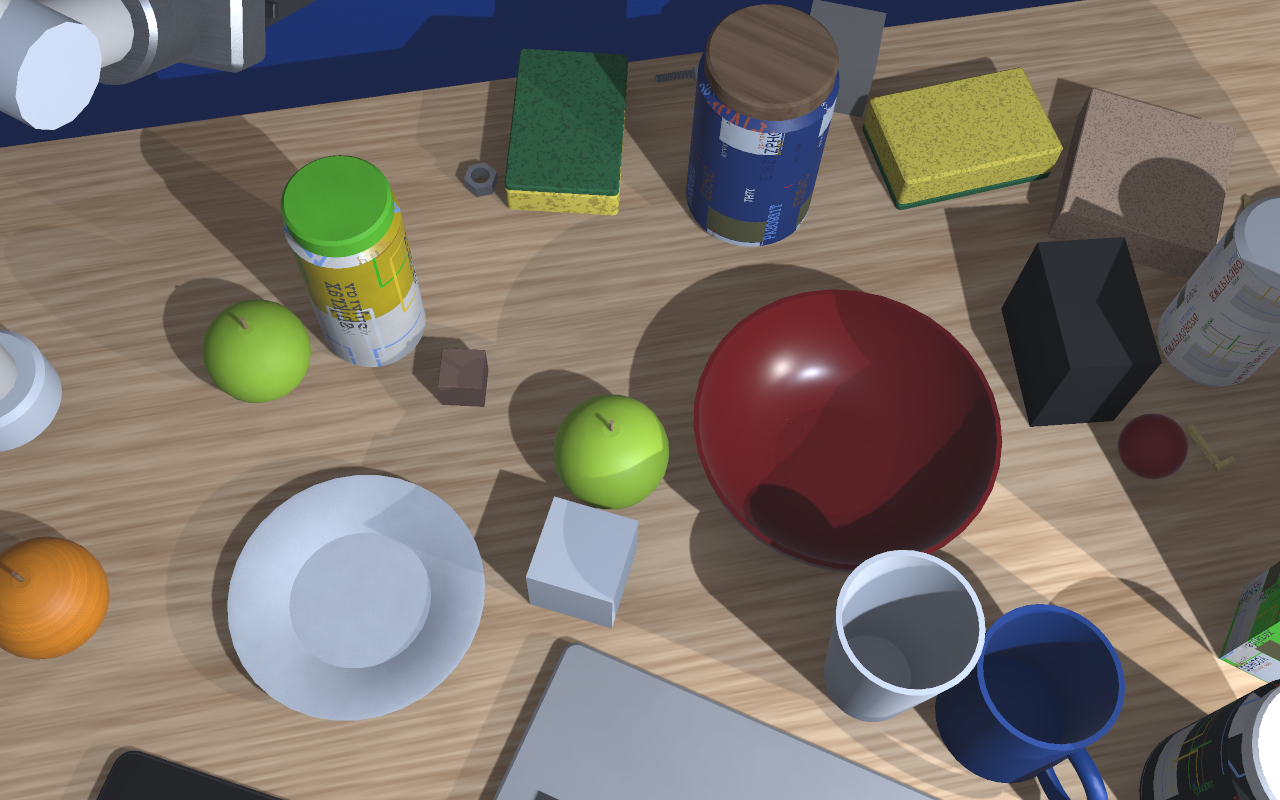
Q: Tell me how far into the scene the sponge @ (960, 138) sits, measured from the camera. A rough figure will do. Don't use digits.
A: Thirty-four inches
Q: Could you estimate how far the surface at (1076, 219) is from the camera? A rough figure will do. Don't use digits.
A: Thirty-four inches
Q: how far between the block @ (582, 562) and the nut @ (477, 173)
A rough figure will do. Don't use digits.
A: Twelve inches
